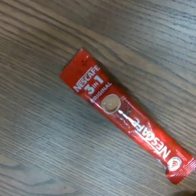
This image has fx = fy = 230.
From the camera, how far is the slanted red coffee stick at x=127, y=122? Answer in a sentence. -> I'd say 21.4 cm.
What's the distance to the surface at x=112, y=24 from the camera position? Answer in a sentence. -> It's 19.9 cm away.
How far is it from the surface at x=176, y=39 over to the slanted red coffee stick at x=127, y=122? Tell me briefly. -> Looks like 8.6 cm.
Which is closer to the camera if you compare the surface at x=176, y=39 and the surface at x=44, y=183? Answer in a sentence. -> Pretty sure it's the surface at x=176, y=39.
Can you tell how far the surface at x=170, y=135 is from the camera? Answer in a sentence. -> The depth is 22.5 cm.
Check whether the distance from the camera to the surface at x=178, y=173 is below 32 cm. -> yes
If I'm looking through this camera, how far away is the surface at x=193, y=114? Answer in a sentence. -> It's about 21.6 cm away.
